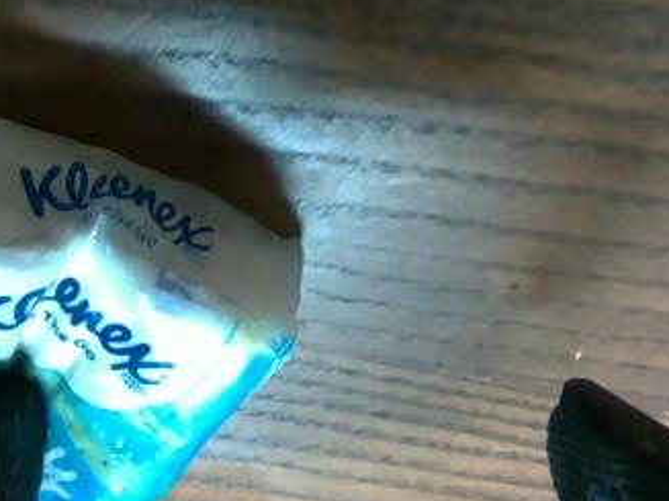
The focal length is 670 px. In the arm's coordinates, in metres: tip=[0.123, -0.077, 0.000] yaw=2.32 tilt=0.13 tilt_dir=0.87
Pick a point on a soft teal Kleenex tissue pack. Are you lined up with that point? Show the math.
Soft teal Kleenex tissue pack: pixel (43, 252)
Where the gripper would land: (281, 326)
Error right in the image: about -0.028 m
Error up in the image: about 0.030 m
Image right, in the arm's axes = (cos(yaw), sin(yaw)) = (cos(2.32), sin(2.32)) = (-0.681, 0.732)
Image up, in the arm's axes = (-sin(yaw), cos(yaw)) = (-0.732, -0.681)
Move = error right * image right + error up * image up = -0.028 * (-0.681, 0.732) + 0.030 * (-0.732, -0.681) = (-0.003, -0.041) m
Target = tip + move = (0.123, -0.077) + (-0.003, -0.041) = (0.120, -0.118) m
Length of the move = sqrt((-0.003)^2 + (-0.041)^2) = 0.041 m
Lined up (within 0.02 m)? 0.041 >= 0.02, so no
